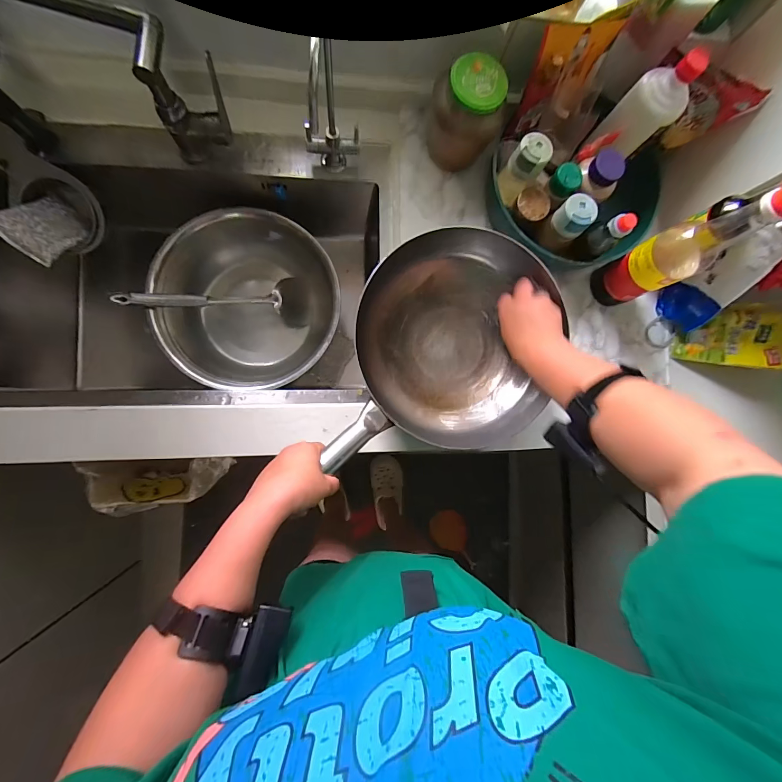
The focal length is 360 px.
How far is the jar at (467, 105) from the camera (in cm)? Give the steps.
Edges: (476, 52), (456, 172)
True size ≈ 18.9 cm
Apparent size = √((476 - 456)² + (172 - 52)²) = 122 px
Depth = focal length × true size / apparent size = 360 × 18.9 / 122 = 55.8 cm
